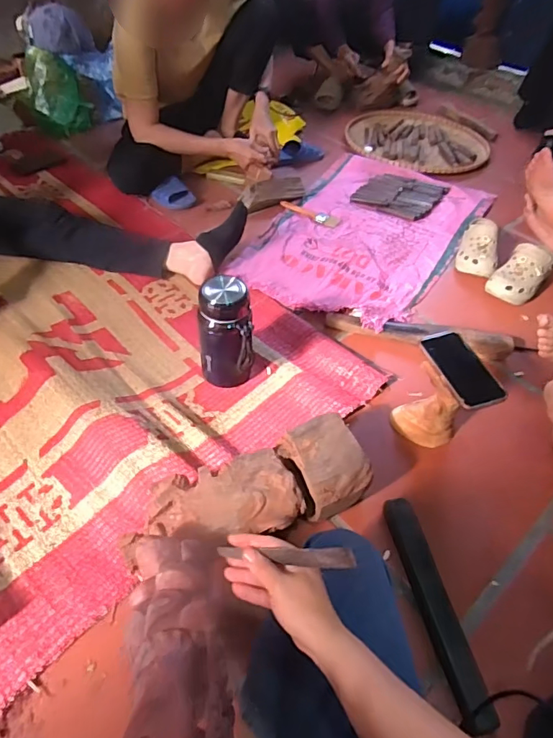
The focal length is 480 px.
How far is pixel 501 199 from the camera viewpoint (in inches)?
57.85

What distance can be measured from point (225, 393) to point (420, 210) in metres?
0.822

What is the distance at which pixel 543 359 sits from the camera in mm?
968

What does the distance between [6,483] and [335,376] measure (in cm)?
61.2

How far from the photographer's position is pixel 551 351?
3.069 feet

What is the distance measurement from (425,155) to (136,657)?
163.2cm

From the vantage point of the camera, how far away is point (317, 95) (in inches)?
71.24

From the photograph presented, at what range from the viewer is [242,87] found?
4.747 ft

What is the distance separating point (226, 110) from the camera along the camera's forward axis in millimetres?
1485

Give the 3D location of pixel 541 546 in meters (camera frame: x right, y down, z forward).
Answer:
(0.412, 0.276, 0.753)

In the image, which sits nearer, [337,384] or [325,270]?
[337,384]

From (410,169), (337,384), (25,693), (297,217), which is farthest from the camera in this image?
(410,169)

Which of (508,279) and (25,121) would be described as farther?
(25,121)

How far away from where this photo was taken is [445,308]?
111.9cm

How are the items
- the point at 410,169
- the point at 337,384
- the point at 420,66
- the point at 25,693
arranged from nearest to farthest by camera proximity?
1. the point at 25,693
2. the point at 337,384
3. the point at 410,169
4. the point at 420,66

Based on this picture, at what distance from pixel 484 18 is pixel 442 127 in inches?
25.66

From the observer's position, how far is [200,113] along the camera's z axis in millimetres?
1477

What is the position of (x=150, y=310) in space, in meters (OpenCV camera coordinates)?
(-0.281, -0.131, 1.074)

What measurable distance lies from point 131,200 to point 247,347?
0.723 meters

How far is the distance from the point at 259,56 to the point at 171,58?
10.13 inches

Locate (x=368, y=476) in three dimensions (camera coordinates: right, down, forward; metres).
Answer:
(0.139, 0.163, 0.733)

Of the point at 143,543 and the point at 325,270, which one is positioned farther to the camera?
the point at 325,270

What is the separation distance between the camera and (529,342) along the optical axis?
3.378 feet
